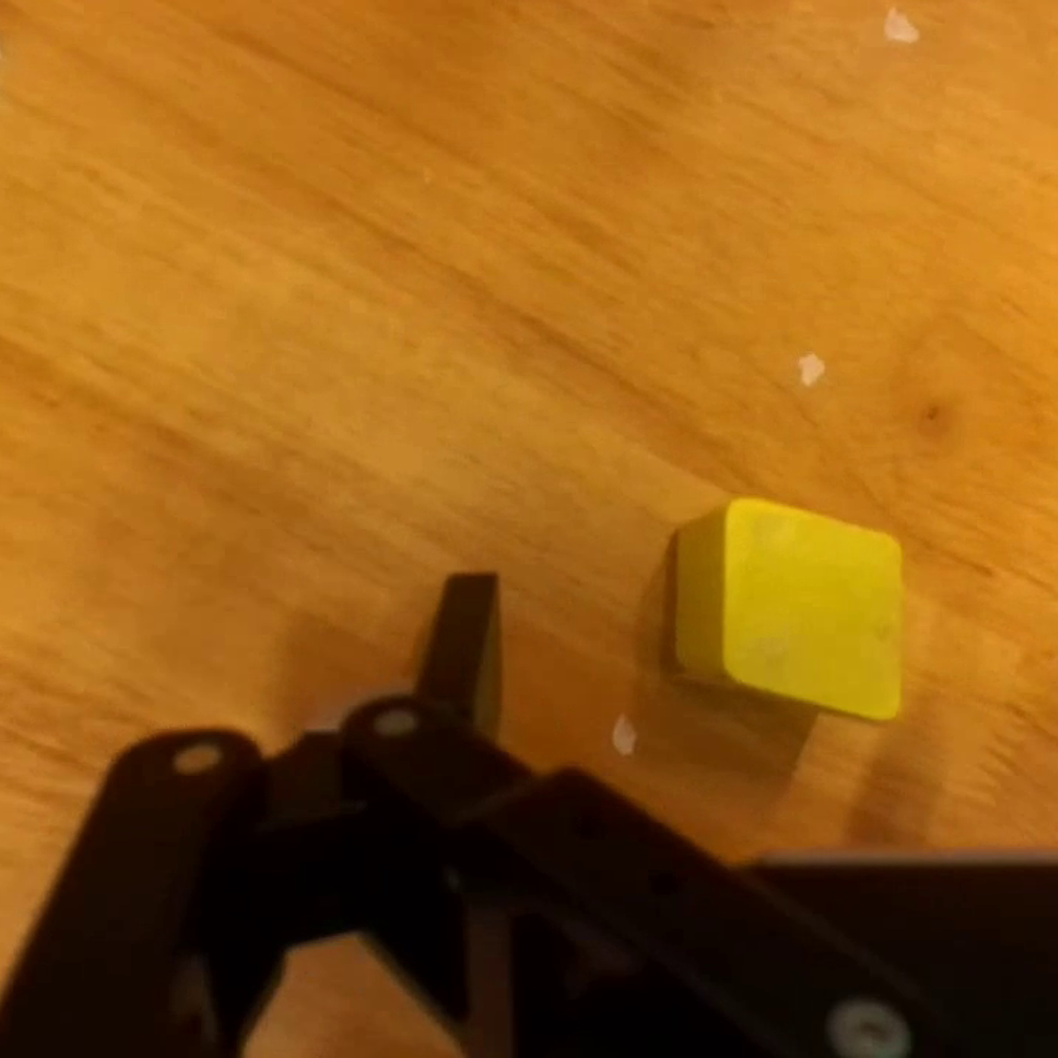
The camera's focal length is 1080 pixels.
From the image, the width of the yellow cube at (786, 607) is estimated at 40 millimetres.
